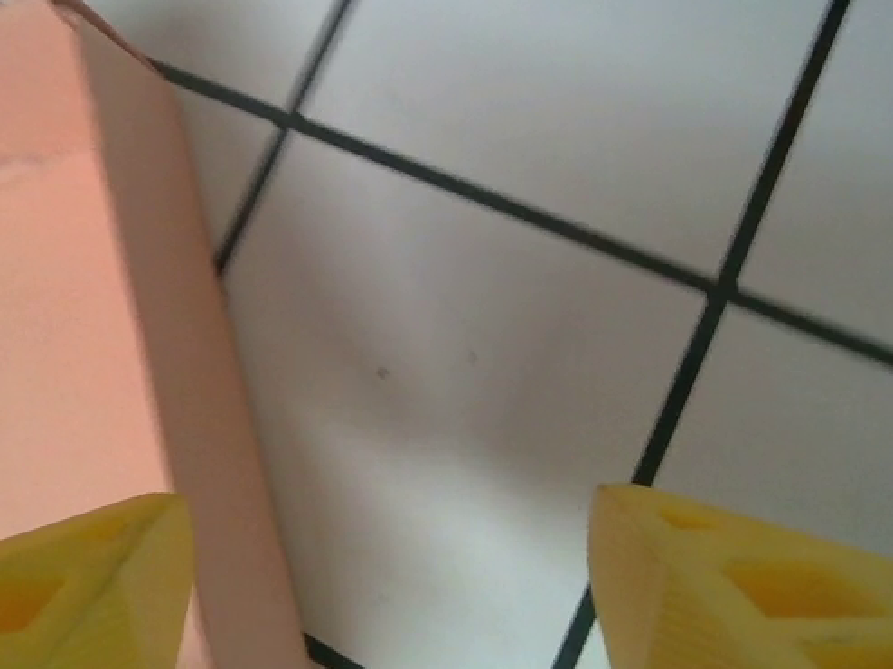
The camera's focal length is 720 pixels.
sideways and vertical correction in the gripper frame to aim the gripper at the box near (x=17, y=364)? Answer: left 87 millimetres, then down 25 millimetres
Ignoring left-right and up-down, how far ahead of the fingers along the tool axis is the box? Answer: 73 millimetres
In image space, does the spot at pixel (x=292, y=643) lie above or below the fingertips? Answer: below
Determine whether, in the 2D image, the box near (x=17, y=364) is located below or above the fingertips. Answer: above
